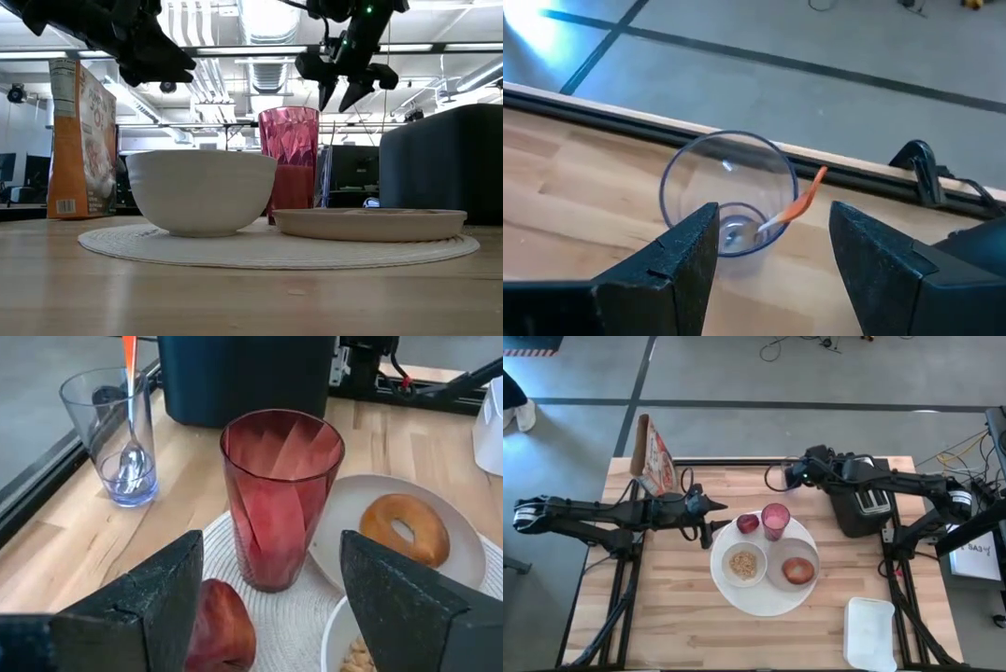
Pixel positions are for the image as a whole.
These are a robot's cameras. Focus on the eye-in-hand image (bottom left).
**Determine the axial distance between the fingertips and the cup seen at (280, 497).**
118 mm

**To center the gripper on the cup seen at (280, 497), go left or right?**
Right

